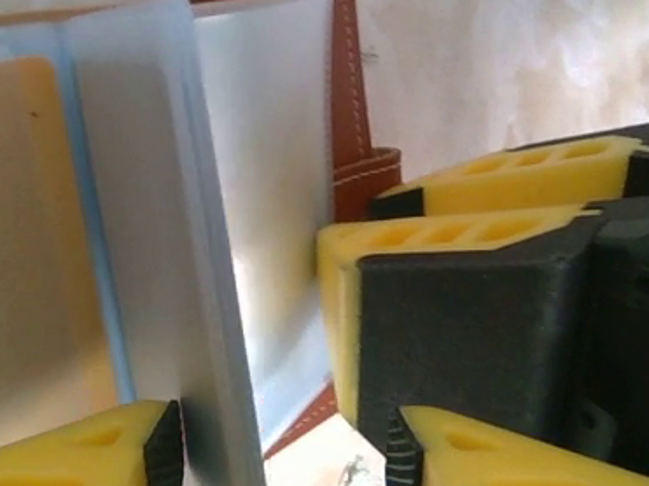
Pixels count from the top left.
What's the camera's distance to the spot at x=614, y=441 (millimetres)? 105 mm
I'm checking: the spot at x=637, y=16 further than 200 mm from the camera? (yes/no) yes
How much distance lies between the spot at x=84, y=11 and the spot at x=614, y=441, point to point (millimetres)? 112 mm
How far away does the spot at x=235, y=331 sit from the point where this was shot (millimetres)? 91 mm
